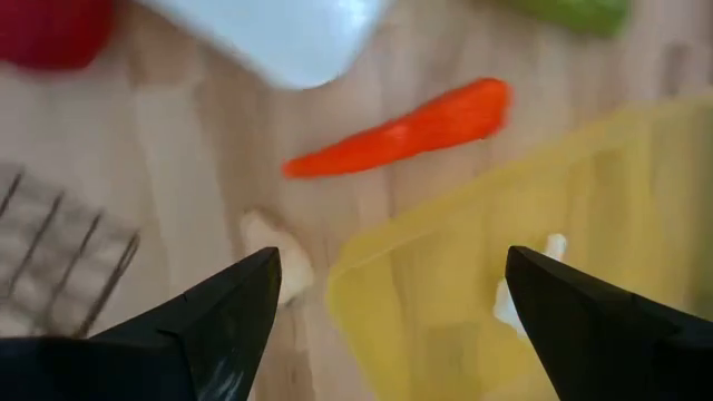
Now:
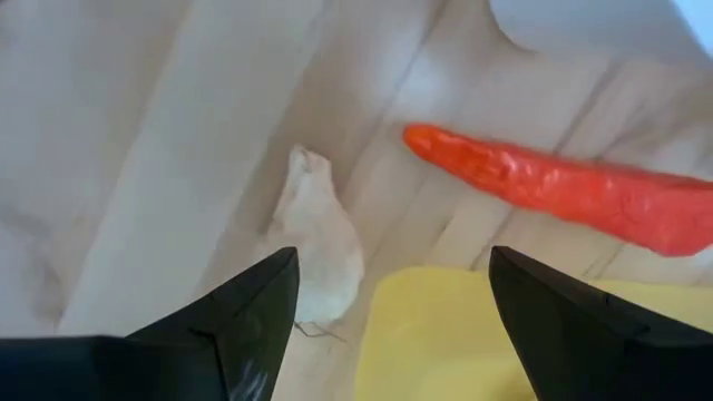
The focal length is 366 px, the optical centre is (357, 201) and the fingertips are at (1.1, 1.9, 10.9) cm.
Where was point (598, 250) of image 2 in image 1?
[471, 154]
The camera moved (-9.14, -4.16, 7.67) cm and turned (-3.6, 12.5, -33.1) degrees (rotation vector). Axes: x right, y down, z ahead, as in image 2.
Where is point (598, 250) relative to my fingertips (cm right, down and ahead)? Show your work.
Same point in image 1: (471, 154)
Lens distortion: small
Without the rotation = (471, 154) rotated by (3.6, -12.5, 33.1) degrees = (405, 180)
Disparity in x = 405 - 598 = -193 px
Pixels from centre = 405 - 357 = 48 px
Depth = (focal length * move right - pixels from centre * move ahead) / disparity = (366 * (-9.14) - 48 * 7.67) / (-193) = (-3345.24 - 368.16) / (-193) = -3713.4 / (-193) = 19.2 cm
Right of the camera ≈ 12.8 cm
Down from the camera ≈ 2.6 cm
Offset = (right, down, depth) - fingertips = (12.8, 2.6, 19.2) - (1.1, 1.9, 10.9) = (11.7, 0.7, 8.3) cm
Between the fingers? no
